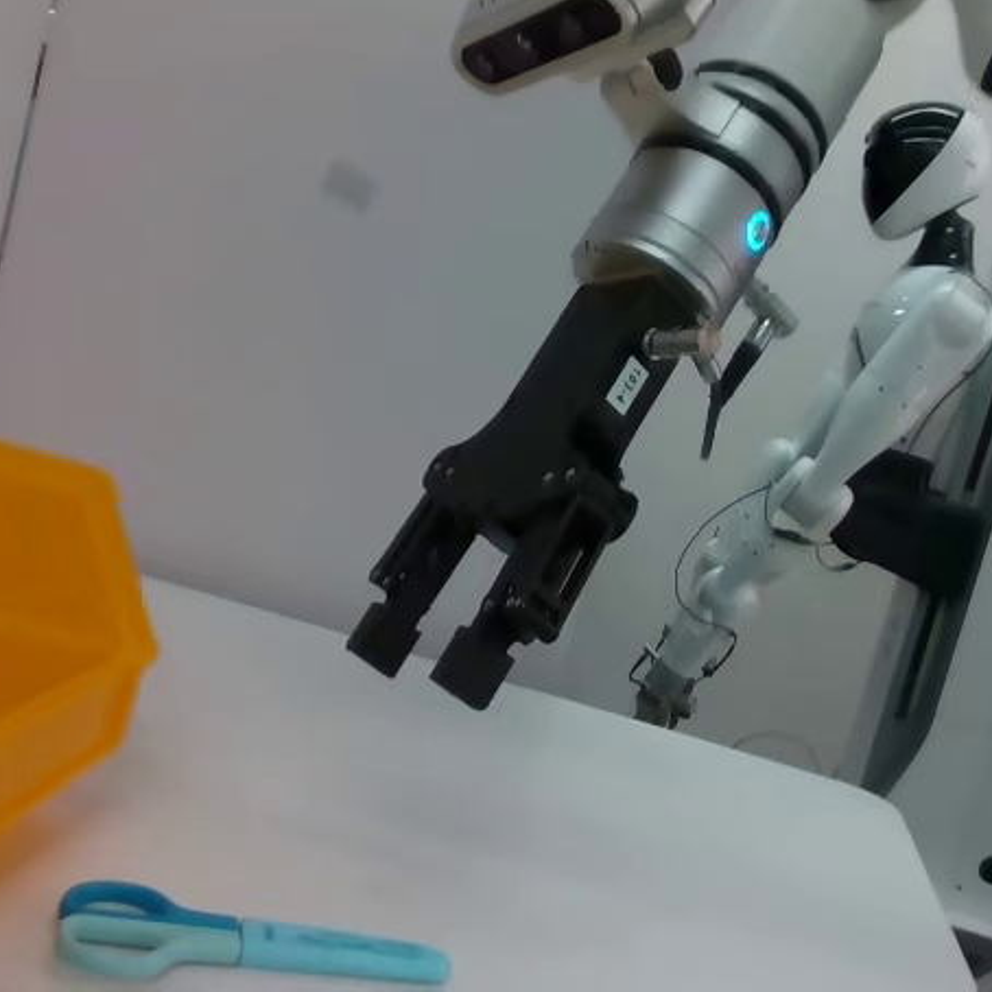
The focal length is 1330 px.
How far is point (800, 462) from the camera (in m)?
1.92
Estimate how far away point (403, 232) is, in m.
0.80
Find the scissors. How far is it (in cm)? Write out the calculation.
Pixel: (241, 945)
Endpoints: (60, 926), (447, 958)
Size in the image = √((447 - 60)² + (958 - 926)²) = 388 px
Physical size ≈ 12.1 cm
Depth = focal length × physical size / size in the image = 1330 × 12.1 / 388 = 41.5 cm
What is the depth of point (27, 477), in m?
0.48
